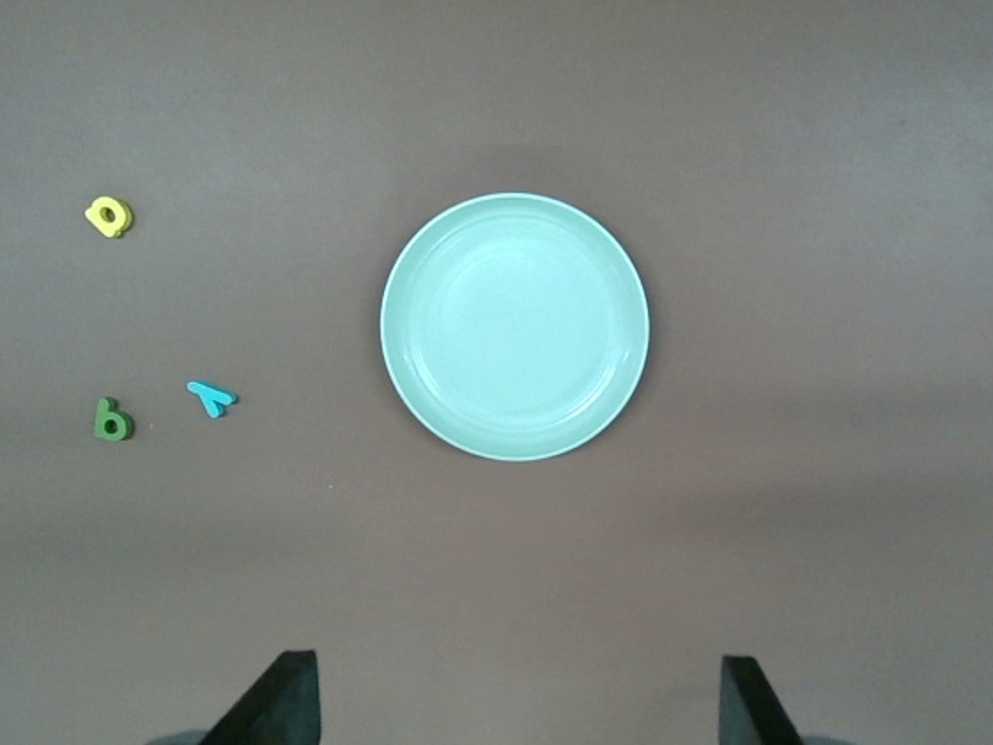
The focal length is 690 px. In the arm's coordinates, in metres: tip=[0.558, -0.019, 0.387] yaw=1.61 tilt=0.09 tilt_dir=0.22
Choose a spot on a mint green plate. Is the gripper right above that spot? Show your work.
Mint green plate: pixel (514, 305)
Spot straight below the gripper: (543, 397)
Gap right in the picture ≈ -0.021 m
Gap up in the picture ≈ 0.072 m
Picture right, in the arm's axes = (cos(yaw), sin(yaw)) = (cos(1.61), sin(1.61)) = (-0.039, 0.999)
Picture up, in the arm's axes = (-sin(yaw), cos(yaw)) = (-0.999, -0.039)
Move = gap right * picture right + gap up * picture up = -0.021 * (-0.039, 0.999) + 0.072 * (-0.999, -0.039) = (-0.071, -0.024) m
New position = tip + move = (0.558, -0.019) + (-0.071, -0.024) = (0.487, -0.043) m
Distance to move = sqrt((-0.071)^2 + (-0.024)^2) = 0.075 m
Lined up (within 0.02 m)? 0.075 >= 0.02, so no
